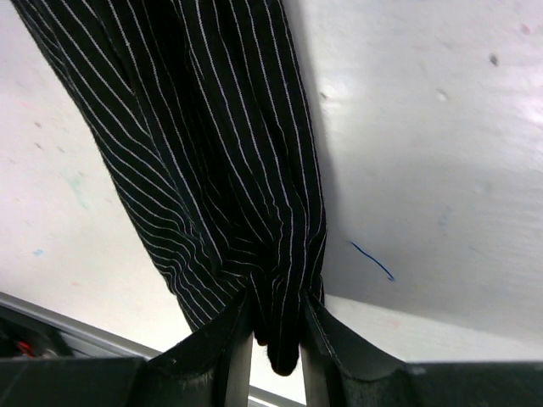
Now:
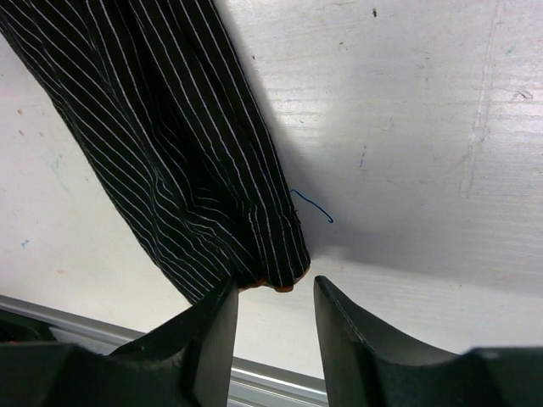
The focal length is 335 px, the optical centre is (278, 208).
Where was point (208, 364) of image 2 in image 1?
on the gripper
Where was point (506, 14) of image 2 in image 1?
out of view
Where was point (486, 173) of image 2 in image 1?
out of view
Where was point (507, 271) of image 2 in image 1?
out of view
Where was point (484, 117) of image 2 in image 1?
out of view
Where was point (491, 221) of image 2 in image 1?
out of view
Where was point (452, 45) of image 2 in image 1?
out of view
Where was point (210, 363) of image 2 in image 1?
on the gripper
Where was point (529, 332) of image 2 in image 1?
out of view
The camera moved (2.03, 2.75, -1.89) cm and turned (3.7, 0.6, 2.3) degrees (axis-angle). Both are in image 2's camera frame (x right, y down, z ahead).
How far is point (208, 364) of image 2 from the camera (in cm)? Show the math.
Same point in image 1: it moves with the camera, so can't triangulate
Depth by eye ~ 8.4 cm
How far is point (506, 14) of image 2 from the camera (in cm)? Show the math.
Same point in image 1: out of view, so can't triangulate
Depth by eye ~ 8.8 cm
